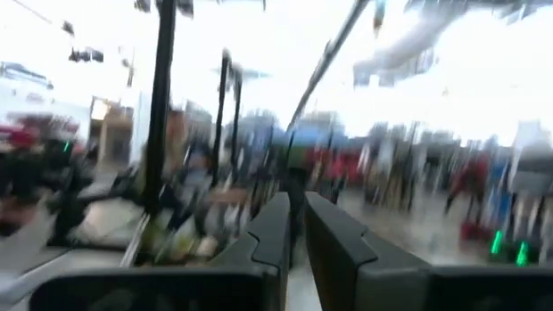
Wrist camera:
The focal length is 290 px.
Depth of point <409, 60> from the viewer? About 3.80 meters.
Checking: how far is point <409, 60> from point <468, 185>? About 1.98 meters.
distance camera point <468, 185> About 4.11 meters.
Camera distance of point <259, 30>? About 3.39 meters.
